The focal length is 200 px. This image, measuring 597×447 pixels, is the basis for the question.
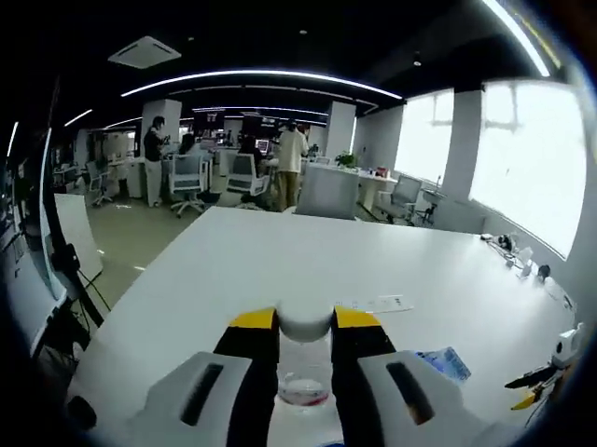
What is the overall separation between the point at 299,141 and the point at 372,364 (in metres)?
2.690

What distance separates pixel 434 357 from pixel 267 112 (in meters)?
6.365

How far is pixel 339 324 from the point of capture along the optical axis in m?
0.088

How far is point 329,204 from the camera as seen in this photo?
5.354 feet

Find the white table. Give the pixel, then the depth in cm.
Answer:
(233,270), 50.8 cm

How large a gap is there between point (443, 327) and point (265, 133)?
3.416 meters

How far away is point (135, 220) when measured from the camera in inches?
85.79

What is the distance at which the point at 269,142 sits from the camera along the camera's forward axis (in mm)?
3191

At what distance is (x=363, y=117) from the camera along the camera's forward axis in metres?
5.810

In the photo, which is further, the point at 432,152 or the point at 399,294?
the point at 432,152

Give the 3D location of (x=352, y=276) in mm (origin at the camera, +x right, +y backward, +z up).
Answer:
(140, -554, -161)

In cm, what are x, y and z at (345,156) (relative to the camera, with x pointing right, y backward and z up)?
(77.9, -355.9, 123.3)

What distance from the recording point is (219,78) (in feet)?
12.265

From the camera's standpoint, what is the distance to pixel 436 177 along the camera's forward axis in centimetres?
280.7

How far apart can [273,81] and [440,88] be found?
12.884ft

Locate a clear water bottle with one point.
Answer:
(304, 381)

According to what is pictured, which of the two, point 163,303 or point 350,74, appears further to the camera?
point 350,74

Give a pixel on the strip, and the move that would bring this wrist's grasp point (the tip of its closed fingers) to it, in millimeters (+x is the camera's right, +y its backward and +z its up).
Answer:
(374,305), offset (178, -318, -162)

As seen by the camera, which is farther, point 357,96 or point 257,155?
point 357,96

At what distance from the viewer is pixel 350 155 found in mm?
3547
